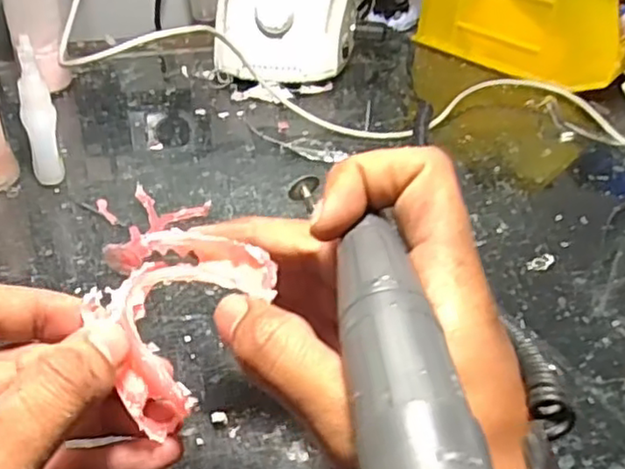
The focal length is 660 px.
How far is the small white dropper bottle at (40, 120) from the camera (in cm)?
39.5
